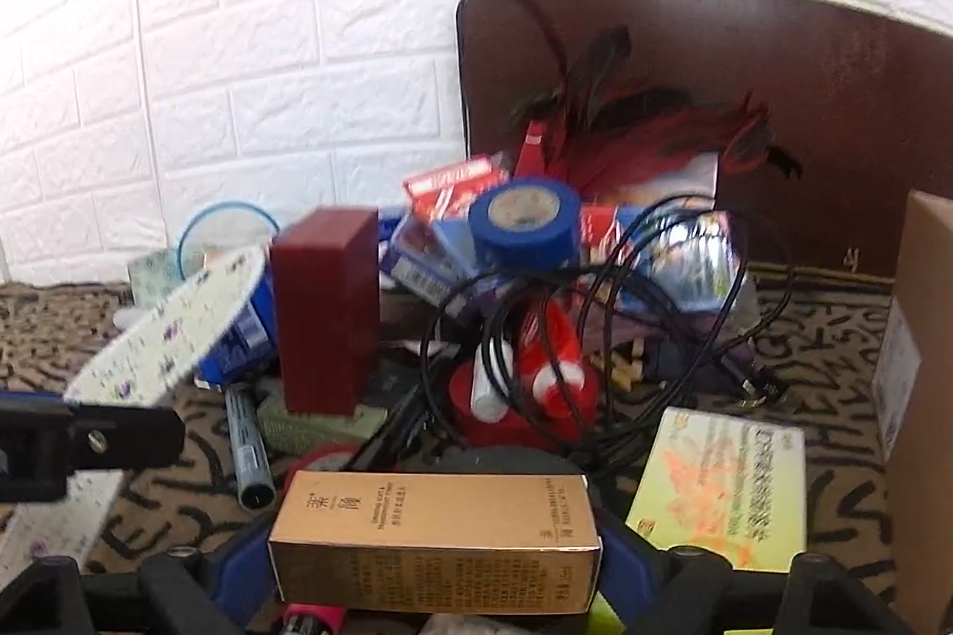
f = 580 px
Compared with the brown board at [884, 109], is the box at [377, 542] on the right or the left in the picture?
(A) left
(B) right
(A)

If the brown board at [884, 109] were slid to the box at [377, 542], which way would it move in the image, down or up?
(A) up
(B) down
(B)

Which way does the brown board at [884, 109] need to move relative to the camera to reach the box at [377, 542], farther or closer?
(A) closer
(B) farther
(A)

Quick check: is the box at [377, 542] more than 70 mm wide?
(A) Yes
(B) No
(B)

